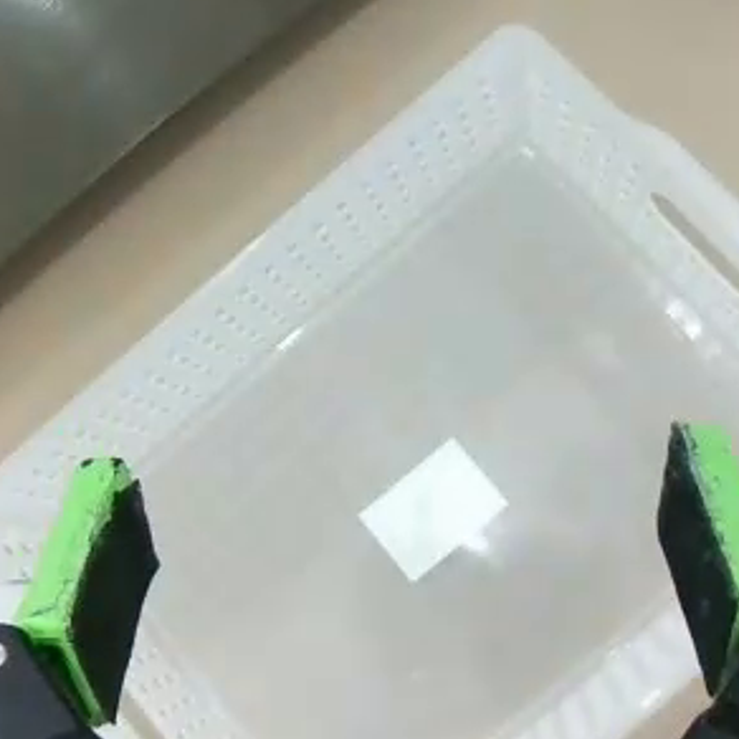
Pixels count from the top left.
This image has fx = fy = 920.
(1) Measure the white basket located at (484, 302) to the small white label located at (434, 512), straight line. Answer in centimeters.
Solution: Just about 9.0 cm.
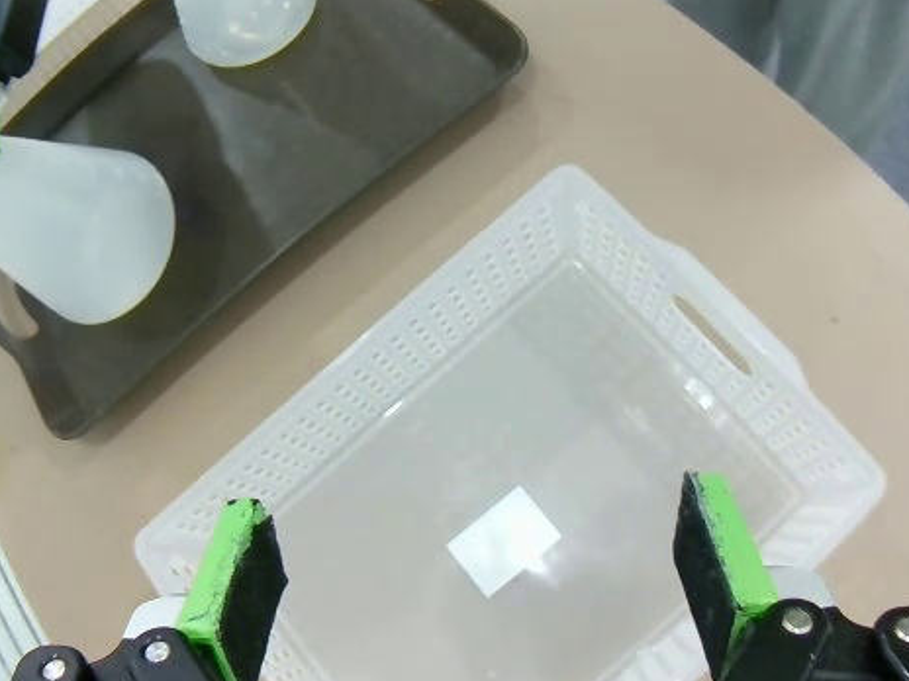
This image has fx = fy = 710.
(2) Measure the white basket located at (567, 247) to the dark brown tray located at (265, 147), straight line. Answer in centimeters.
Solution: Just about 21.6 cm.
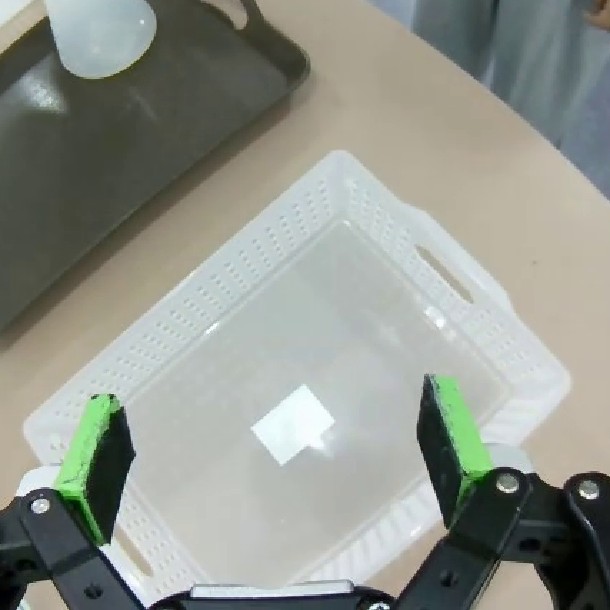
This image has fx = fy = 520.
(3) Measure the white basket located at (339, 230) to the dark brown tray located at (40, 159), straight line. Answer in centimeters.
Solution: Just about 29.5 cm.
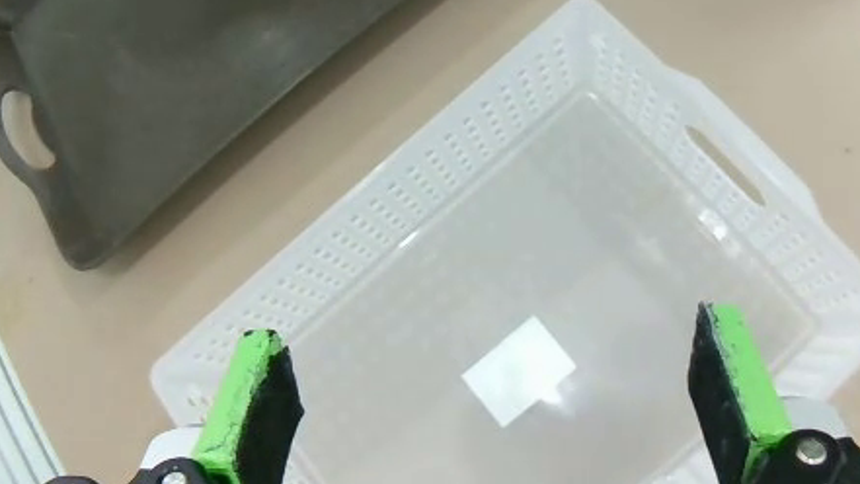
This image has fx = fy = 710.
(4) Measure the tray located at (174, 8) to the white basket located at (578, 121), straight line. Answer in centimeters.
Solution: Just about 29.6 cm.
